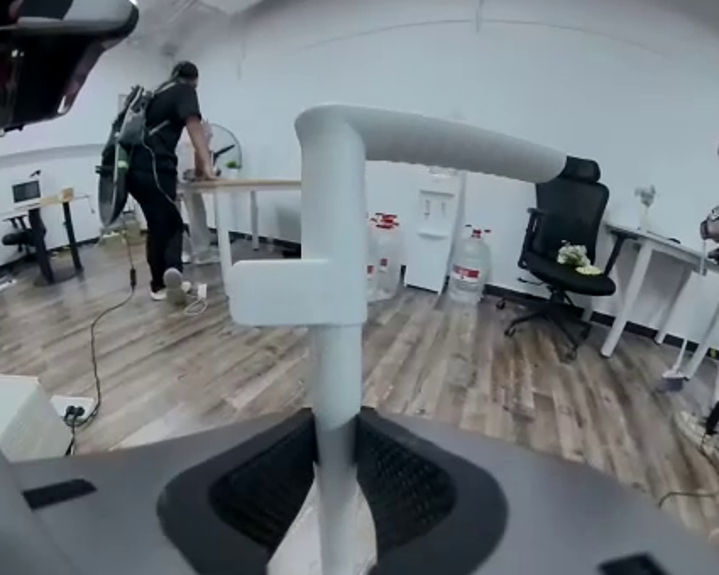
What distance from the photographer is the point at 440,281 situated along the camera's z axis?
183.4cm

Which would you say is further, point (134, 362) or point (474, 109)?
point (474, 109)

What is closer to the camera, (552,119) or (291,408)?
(291,408)

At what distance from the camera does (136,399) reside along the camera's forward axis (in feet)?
2.320

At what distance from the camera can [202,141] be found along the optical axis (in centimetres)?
116.8

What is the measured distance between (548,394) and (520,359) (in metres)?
0.260

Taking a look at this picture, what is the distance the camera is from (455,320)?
4.989 ft

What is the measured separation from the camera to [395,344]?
1243mm

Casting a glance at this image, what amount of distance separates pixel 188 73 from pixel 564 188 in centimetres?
250.1

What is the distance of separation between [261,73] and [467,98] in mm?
2146

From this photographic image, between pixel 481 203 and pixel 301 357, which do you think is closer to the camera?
pixel 301 357

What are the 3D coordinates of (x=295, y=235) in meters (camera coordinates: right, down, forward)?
(-0.685, -0.554, 2.647)

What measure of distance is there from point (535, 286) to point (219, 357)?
6.955ft

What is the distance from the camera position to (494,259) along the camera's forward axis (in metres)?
1.837

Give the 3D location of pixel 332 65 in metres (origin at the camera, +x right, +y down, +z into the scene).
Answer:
(-0.215, -1.984, 1.840)

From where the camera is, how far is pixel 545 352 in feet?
4.026

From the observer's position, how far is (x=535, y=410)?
858 mm

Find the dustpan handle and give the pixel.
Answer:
(339, 352)
